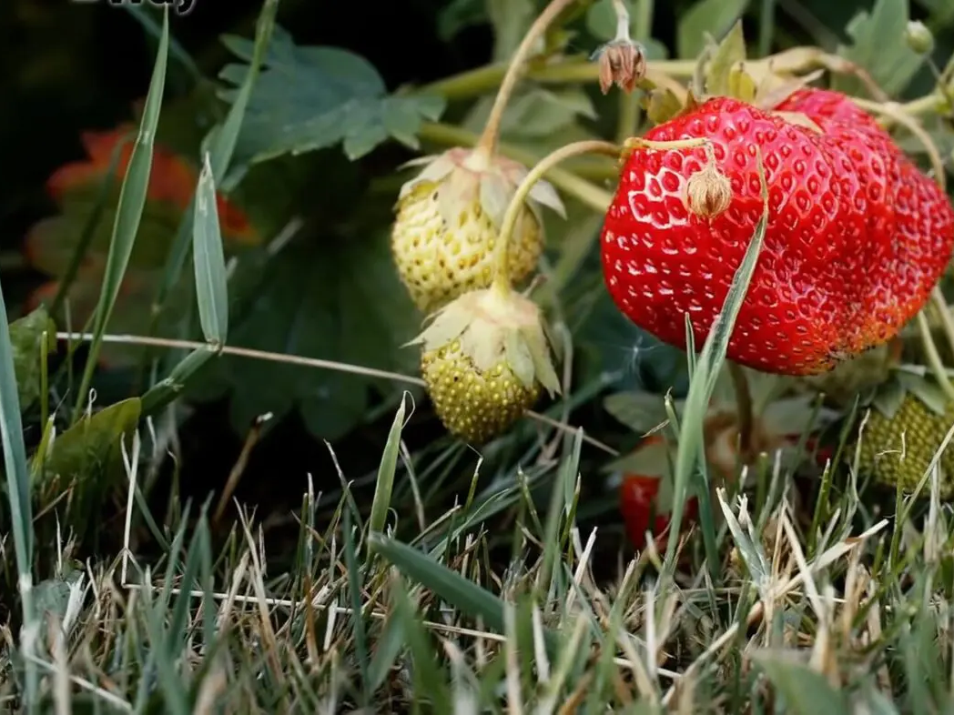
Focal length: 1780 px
Input: How far is the ripe red strawberry at (807, 235) located from the unripe green strawberry at (462, 226)? [inches] Round it. Leave out the unit.
Output: 2
Input: Before I do anything, I need to know how wide the ripe red strawberry at (807, 235) is. [inches] Round it. Leave out the unit.
Output: 2
Input: So how far away from us is the green grass blade at (14, 458) in this picture? [inches] Round it. Leave out the unit.
Output: 8
Input: Quick check: the unripe green strawberry at (462, 226) wider than 2 inches?
Output: no
